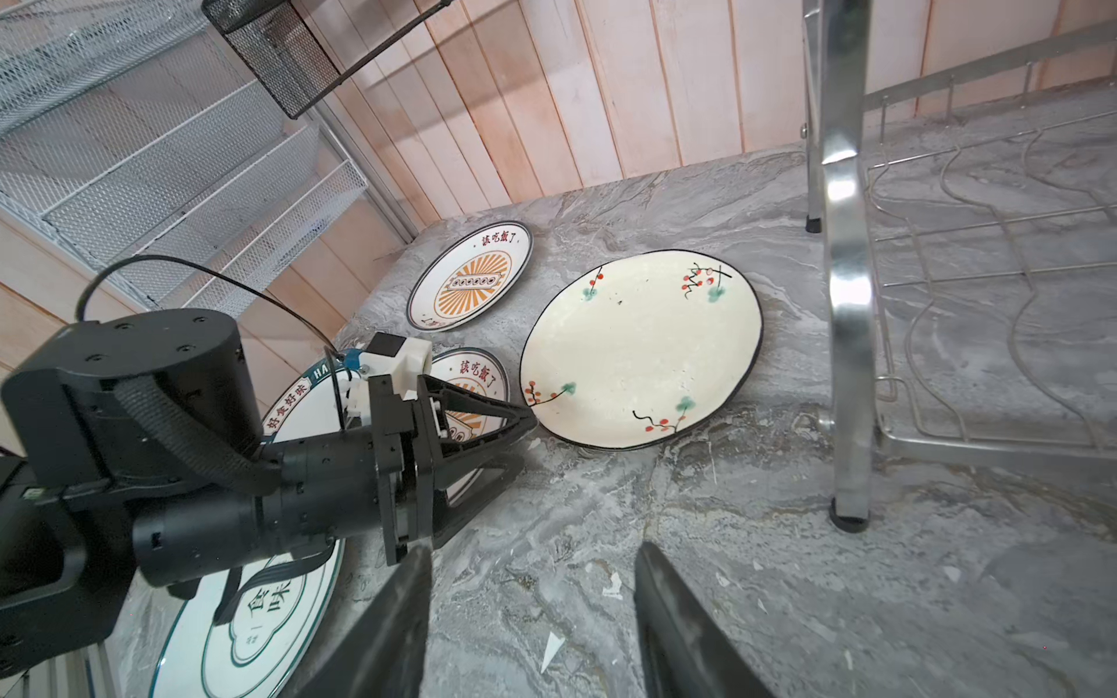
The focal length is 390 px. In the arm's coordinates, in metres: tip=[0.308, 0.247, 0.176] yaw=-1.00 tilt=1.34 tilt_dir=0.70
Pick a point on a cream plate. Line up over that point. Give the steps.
Cream plate: pixel (641, 347)
Where the gripper would land: (680, 685)
Gap right in the image ≈ 0.029 m, ignoring height (the point only appears left of the landing spot because of the viewpoint)
Gap up in the image ≈ 0.201 m
Image right, in the arm's axes = (cos(yaw), sin(yaw)) = (cos(-1.00), sin(-1.00)) = (0.540, -0.841)
Image up, in the arm's axes = (-sin(yaw), cos(yaw)) = (0.841, 0.540)
Move = gap right · image right + gap up · image up = 0.029 · (0.540, -0.841) + 0.201 · (0.841, 0.540) = (0.185, 0.084) m
Goal = tip + move = (0.308, 0.247) + (0.185, 0.084) = (0.493, 0.331) m
Distance to move = √(0.185² + 0.084²) = 0.203 m
Lined up to begin with (within 0.02 m)? 0.203 ≥ 0.02, so no
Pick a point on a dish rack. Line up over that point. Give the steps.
Dish rack: pixel (971, 226)
Where the gripper would land: (680, 685)
Gap right in the image ≈ 0.259 m
Gap up in the image ≈ 0.207 m
Image right, in the arm's axes = (cos(yaw), sin(yaw)) = (cos(-1.00), sin(-1.00)) = (0.540, -0.841)
Image up, in the arm's axes = (-sin(yaw), cos(yaw)) = (0.841, 0.540)
Move = gap right · image right + gap up · image up = 0.259 · (0.540, -0.841) + 0.207 · (0.841, 0.540) = (0.314, -0.106) m
Goal = tip + move = (0.308, 0.247) + (0.314, -0.106) = (0.622, 0.141) m
Distance to move = √(0.314² + (-0.106)²) = 0.331 m
Lined up to begin with (within 0.02 m)? 0.331 ≥ 0.02, so no
